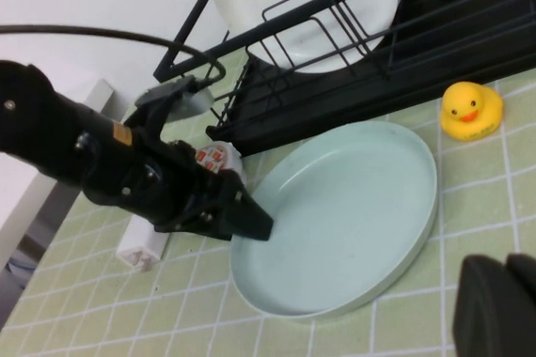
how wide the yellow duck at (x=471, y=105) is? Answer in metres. 0.044m
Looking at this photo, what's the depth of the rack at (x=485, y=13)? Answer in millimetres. 503mm
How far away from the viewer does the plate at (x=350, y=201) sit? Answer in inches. 18.6in
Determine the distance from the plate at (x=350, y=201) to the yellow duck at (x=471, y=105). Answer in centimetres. 12.3cm
